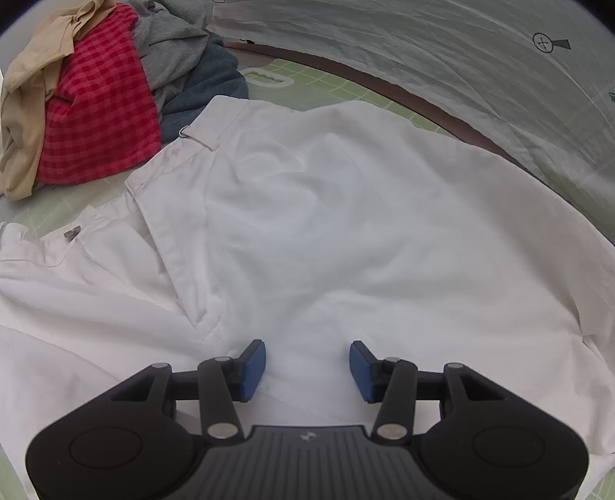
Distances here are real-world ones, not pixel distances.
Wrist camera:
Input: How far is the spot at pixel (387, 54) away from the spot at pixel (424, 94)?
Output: It comes to 0.087 m.
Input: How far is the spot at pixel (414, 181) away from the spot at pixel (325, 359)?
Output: It comes to 0.148 m.
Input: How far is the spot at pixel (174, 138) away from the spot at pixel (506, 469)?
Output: It comes to 0.341 m.
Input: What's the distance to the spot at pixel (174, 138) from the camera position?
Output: About 0.256 m from the camera.
